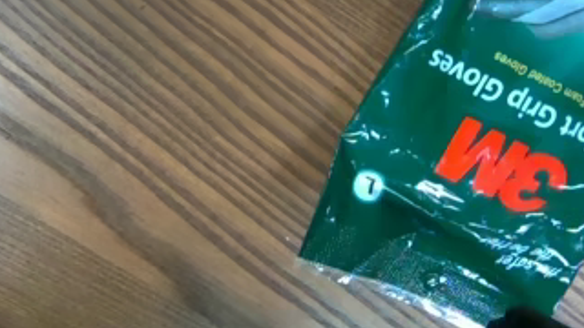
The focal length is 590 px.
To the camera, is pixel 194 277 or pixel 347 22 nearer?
pixel 347 22

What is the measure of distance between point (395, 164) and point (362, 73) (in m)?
0.043

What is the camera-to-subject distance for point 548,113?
0.273 meters

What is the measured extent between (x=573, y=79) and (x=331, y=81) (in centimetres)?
10.3

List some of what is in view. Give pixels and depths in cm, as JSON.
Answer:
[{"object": "green pack", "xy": [506, 73], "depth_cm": 26.5}]

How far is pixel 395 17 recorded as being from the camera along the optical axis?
26.3 cm

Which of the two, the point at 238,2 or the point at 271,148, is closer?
the point at 238,2

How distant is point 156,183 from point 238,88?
5.9cm

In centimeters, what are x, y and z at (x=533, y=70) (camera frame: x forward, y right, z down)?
(26.5, 10.2, -4.1)

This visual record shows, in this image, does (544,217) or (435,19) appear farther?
(544,217)

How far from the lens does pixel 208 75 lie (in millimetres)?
259

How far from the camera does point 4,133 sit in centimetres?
25.3

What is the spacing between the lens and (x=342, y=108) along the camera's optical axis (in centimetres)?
27.4

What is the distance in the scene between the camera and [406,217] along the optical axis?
282 millimetres

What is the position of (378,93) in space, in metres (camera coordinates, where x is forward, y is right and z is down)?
(0.264, 0.037, -0.031)

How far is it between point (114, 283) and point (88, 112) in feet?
0.289

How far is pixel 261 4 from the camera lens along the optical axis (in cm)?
25.2

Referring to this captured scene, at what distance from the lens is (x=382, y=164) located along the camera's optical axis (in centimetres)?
27.2
